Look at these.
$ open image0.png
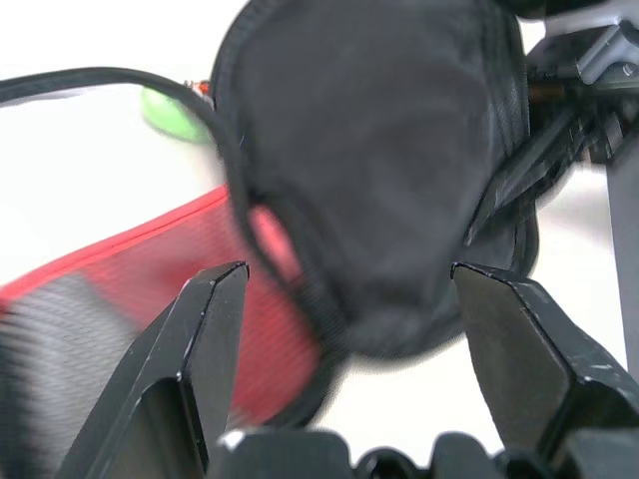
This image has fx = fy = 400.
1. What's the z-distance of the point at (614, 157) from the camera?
About 6.3 inches.
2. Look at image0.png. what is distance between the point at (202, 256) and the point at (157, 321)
About 5.1 inches.
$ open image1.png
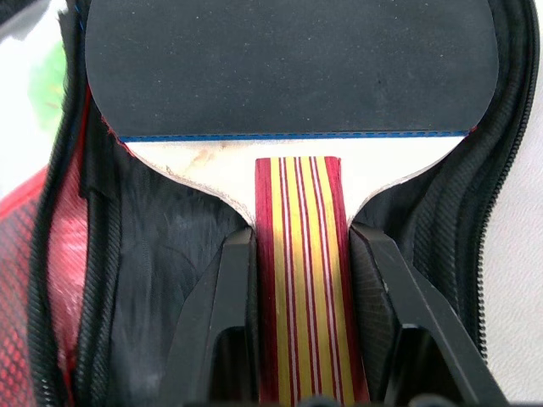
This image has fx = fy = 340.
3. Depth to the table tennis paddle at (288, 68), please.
About 4.2 inches.
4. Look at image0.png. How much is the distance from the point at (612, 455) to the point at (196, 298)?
About 2.7 inches.
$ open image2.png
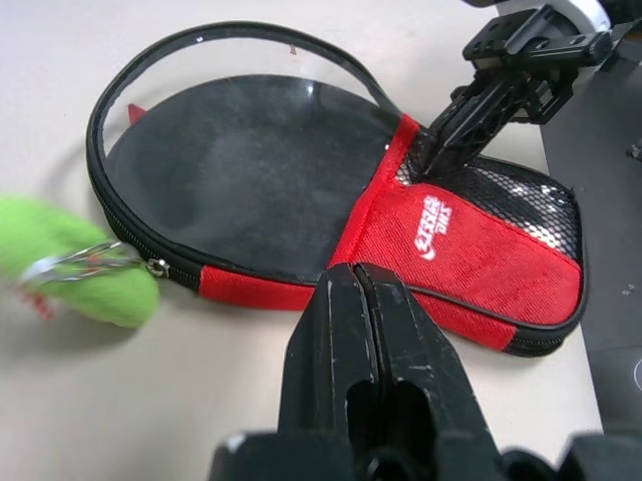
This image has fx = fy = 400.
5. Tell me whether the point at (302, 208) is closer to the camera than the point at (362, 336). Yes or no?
No.
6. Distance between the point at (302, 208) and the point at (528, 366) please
About 5.4 inches.
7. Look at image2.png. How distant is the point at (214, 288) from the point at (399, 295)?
About 4.7 inches.
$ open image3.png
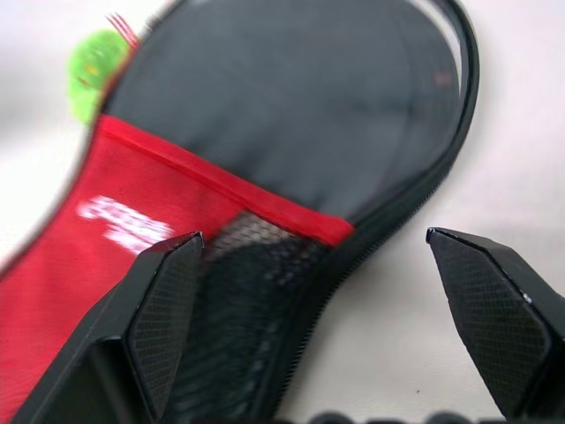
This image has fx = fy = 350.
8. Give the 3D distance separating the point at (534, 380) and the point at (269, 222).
About 3.8 inches.
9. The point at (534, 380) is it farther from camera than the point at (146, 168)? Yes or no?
No.
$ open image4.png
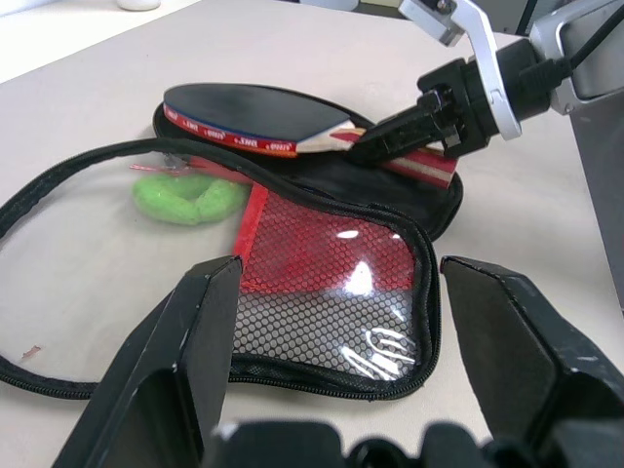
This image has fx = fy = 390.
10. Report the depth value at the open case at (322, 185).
About 10.8 inches.
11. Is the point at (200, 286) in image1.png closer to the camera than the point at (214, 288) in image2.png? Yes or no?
Yes.
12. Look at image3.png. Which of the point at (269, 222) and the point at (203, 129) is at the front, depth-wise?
The point at (269, 222).
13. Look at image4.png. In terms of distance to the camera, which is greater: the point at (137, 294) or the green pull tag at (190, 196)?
The green pull tag at (190, 196).
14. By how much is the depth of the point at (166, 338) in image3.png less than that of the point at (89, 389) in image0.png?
3.7 inches.
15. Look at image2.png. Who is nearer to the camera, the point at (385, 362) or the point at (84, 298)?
The point at (385, 362).
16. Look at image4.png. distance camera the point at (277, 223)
About 9.5 inches.
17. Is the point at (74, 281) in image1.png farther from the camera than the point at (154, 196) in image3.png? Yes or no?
No.
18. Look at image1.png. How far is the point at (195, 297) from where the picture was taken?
About 2.5 inches.
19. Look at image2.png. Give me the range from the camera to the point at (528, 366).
About 7.6 inches.
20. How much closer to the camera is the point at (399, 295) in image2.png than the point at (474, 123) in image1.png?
1.1 inches.
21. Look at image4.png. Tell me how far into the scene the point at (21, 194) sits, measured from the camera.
About 10.2 inches.
